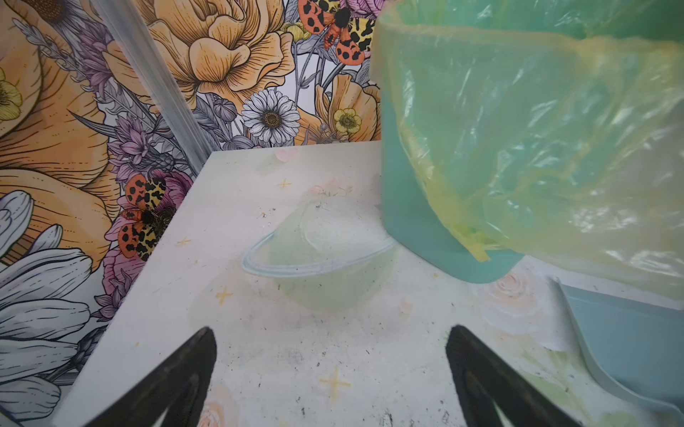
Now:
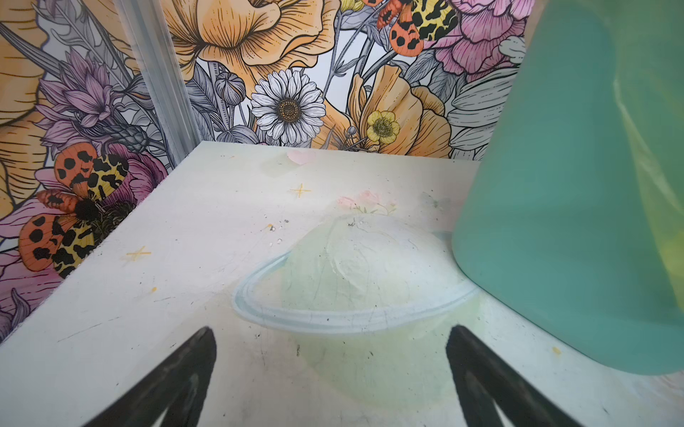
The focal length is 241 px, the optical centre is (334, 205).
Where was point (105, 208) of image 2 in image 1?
[157, 214]
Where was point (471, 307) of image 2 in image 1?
[389, 254]
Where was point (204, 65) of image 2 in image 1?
[203, 96]
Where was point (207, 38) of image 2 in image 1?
[201, 77]
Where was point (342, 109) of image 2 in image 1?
[312, 112]
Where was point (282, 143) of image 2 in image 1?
[272, 144]
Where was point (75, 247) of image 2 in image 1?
[146, 241]
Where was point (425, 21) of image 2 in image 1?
[362, 37]
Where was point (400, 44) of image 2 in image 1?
[345, 57]
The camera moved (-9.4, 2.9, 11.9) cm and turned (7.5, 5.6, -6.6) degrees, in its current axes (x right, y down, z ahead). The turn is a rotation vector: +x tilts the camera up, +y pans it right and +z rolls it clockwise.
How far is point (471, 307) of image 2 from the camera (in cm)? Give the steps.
In image 1: (389, 254)
Lens distortion: small
With the camera's turn undone = (389, 254) rotated by (-7.5, -5.6, 6.6) degrees = (358, 292)
Parallax in x = 358 - 471 = -113 px
Pixels from centre = 358 - 334 = 24 px
Depth = (focal length * move right - pixels from centre * move ahead) / parallax = (241 * (-9.4) - 24 * 11.9) / (-113) = (-2265.4 - 285.6) / (-113) = -2551 / (-113) = 22.6 cm
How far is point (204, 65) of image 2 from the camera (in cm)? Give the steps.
In image 1: (203, 96)
Lens distortion: small, but non-square pixels can throw off triangulation
Depth by eye ~ 38.5 cm
